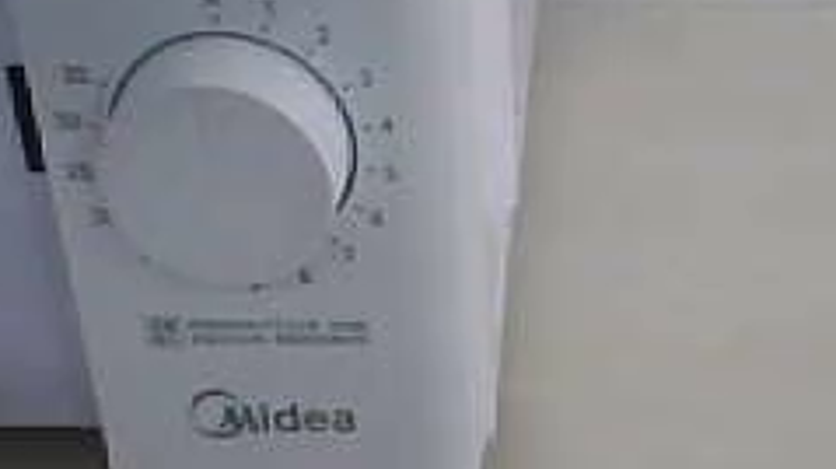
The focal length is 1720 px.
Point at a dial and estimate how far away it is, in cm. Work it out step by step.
Location: (225, 162)
Edge pixels: (110, 116), (341, 209)
Apparent size = sqrt((341 - 110)^2 + (209 - 116)^2) = 249 px
Real size: about 4.4 cm
Distance from the camera = focal length * real size / apparent size = 1720 * 4.4 / 249 = 30.4 cm
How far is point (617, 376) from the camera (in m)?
0.466
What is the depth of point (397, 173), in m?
0.336
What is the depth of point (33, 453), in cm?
43.6
